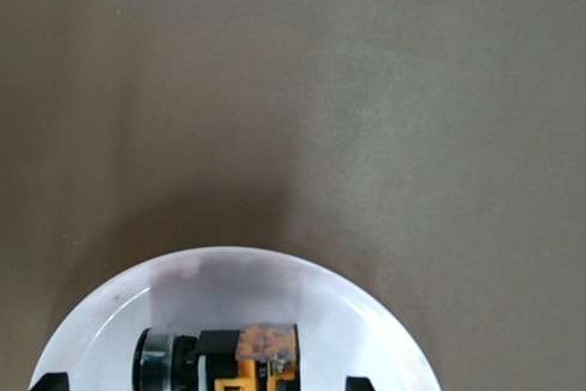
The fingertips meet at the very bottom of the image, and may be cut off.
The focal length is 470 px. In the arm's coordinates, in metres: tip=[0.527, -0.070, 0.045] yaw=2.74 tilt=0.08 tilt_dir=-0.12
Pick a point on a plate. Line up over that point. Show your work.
Plate: at (217, 281)
Going straight down, the gripper lands at: (218, 363)
Offset right in the picture ≈ -0.003 m
Offset up in the picture ≈ 0.027 m
Picture right, in the arm's axes = (cos(yaw), sin(yaw)) = (cos(2.74), sin(2.74)) = (-0.920, 0.391)
Picture up, in the arm's axes = (-sin(yaw), cos(yaw)) = (-0.391, -0.920)
Move = offset right × picture right + offset up × picture up = -0.003 × (-0.920, 0.391) + 0.027 × (-0.391, -0.920) = (-0.008, -0.026) m
New position = tip + move = (0.527, -0.070) + (-0.008, -0.026) = (0.519, -0.096) m
Length of the move = √((-0.008)² + (-0.026)²) = 0.027 m
Lined up before the move (within 0.02 m)? 0.027 ≥ 0.02, so no
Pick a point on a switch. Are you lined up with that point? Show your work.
Switch: at (240, 375)
Going straight down, the gripper lands at: (218, 363)
Offset right in the picture ≈ 0.009 m
Offset up in the picture ≈ -0.005 m
Picture right, in the arm's axes = (cos(yaw), sin(yaw)) = (cos(2.74), sin(2.74)) = (-0.920, 0.391)
Picture up, in the arm's axes = (-sin(yaw), cos(yaw)) = (-0.391, -0.920)
Move = offset right × picture right + offset up × picture up = 0.009 × (-0.920, 0.391) + (-0.005) × (-0.391, -0.920) = (-0.006, 0.008) m
New position = tip + move = (0.527, -0.070) + (-0.006, 0.008) = (0.521, -0.062) m
Length of the move = √((-0.006)² + 0.008²) = 0.010 m
Lined up (within 0.02 m)? 0.010 < 0.02, so yes
